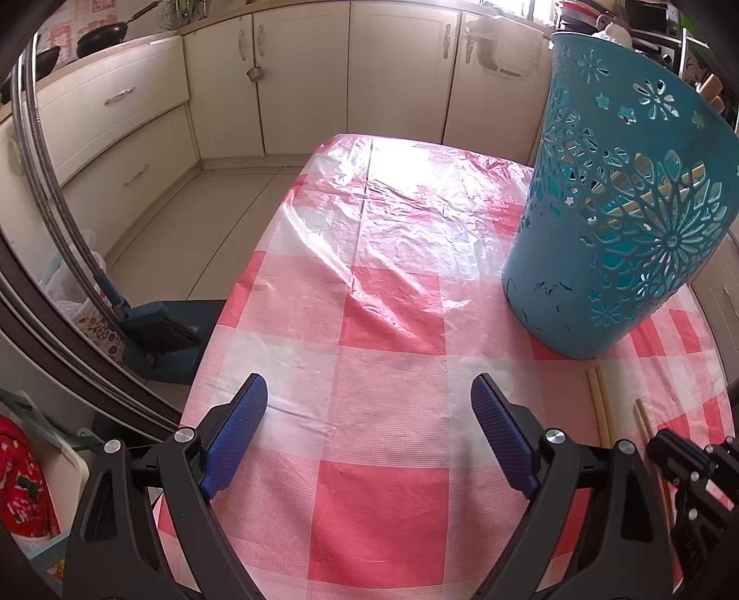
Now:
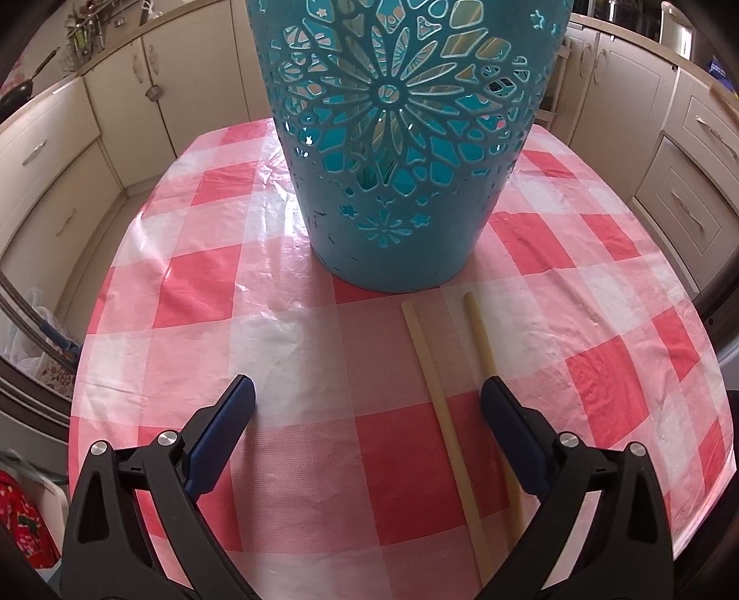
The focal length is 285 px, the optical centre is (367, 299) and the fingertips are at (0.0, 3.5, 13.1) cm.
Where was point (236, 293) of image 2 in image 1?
[447, 330]
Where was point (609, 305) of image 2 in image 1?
[681, 389]
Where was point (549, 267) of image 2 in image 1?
[652, 354]
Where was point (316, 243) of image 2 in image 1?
[529, 302]
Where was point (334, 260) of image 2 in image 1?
[542, 322]
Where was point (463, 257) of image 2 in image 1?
[617, 339]
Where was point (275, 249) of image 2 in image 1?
[475, 293]
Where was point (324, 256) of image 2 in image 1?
[531, 315]
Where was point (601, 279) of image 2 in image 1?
[678, 367]
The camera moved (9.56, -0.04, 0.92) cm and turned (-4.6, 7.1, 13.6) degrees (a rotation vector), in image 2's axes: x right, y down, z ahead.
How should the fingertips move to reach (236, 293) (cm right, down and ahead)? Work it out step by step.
Same point in image 1: (447, 330)
Lens distortion: small
Corrected for the turn = (447, 330) rotated by (4.6, -7.1, -13.6) degrees = (412, 292)
Shift in x = 412 - 236 = 176 px
Pixels from centre = 412 - 367 = 45 px
Depth = (focal length * move right - pixels from centre * move ahead) / shift = (285 * 9.56 - 45 * 0.92) / 176 = (2724.6 - 41.4) / 176 = 2683.2 / 176 = 15.2 cm
Right of the camera ≈ -7.5 cm
Down from the camera ≈ -0.4 cm
From the fingertips = (right, down, depth) - fingertips = (-7.5, -0.4, 15.2) - (0.0, 3.5, 13.1) = (-7.5, -3.9, 2.1) cm
Would closing now pinch that exact spot? no
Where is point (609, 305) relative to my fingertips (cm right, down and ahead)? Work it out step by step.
Same point in image 1: (681, 389)
Lens distortion: too large to triangulate
Estimated depth ≈ 13.8 cm
Right of the camera ≈ 16.1 cm
Down from the camera ≈ 0.4 cm
From the fingertips = (right, down, depth) - fingertips = (16.1, 0.4, 13.8) - (0.0, 3.5, 13.1) = (16.1, -3.1, 0.7) cm
Would closing now pinch that exact spot? no
